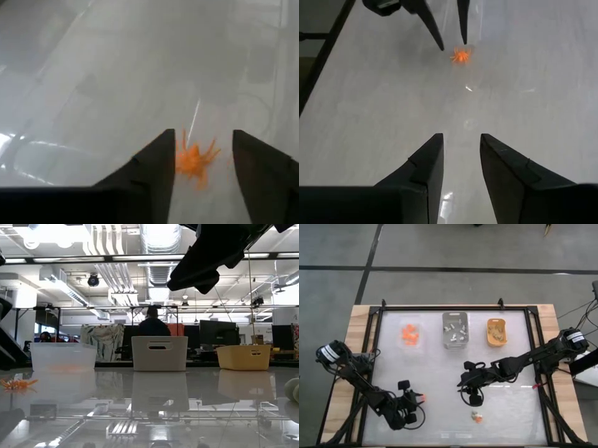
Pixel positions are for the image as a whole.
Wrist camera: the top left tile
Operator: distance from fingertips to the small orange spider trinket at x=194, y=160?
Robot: ~27 mm.
